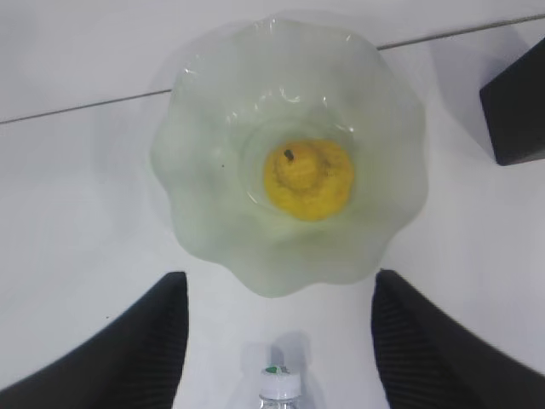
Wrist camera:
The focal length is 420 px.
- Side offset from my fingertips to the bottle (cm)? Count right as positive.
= 0.4
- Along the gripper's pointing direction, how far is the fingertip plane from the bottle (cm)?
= 14.6
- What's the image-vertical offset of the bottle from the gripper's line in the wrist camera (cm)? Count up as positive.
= -18.1
